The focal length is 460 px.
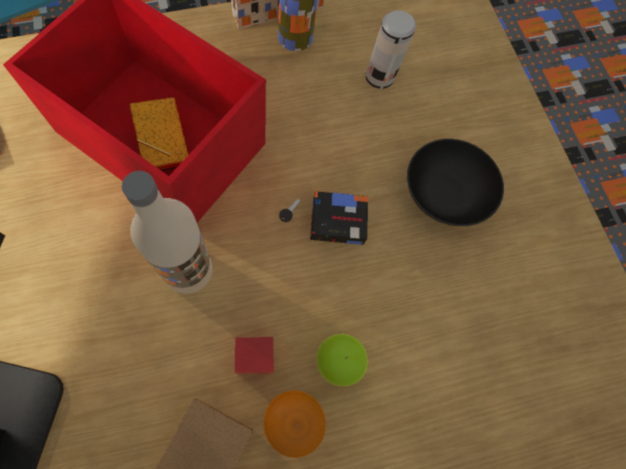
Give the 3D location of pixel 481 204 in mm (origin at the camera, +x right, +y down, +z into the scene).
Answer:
(268, -49, 763)

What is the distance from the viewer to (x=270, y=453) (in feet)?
2.039

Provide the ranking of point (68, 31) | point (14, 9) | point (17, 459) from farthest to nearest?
point (14, 9) > point (68, 31) > point (17, 459)

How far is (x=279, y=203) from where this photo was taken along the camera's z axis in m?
0.746

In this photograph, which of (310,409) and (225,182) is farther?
(225,182)

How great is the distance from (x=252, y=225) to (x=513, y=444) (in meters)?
0.487

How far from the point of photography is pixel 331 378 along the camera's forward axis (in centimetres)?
61.6

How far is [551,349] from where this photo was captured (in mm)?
713

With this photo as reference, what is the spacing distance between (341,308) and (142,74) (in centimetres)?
54.0

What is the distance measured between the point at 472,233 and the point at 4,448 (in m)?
0.751

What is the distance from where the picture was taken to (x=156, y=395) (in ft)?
2.062

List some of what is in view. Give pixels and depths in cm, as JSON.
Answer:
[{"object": "sponge", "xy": [159, 132], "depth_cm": 71.8}, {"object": "box", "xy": [339, 218], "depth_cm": 71.6}, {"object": "bottle", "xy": [167, 235], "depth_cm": 48.4}]

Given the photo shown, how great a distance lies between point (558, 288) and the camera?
747 millimetres

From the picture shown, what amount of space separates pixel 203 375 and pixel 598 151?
1.757 m

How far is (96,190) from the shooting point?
720 millimetres

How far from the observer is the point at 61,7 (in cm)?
179.3

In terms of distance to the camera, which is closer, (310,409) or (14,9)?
(310,409)

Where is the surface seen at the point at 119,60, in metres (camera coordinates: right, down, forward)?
(-0.338, -0.304, 0.772)
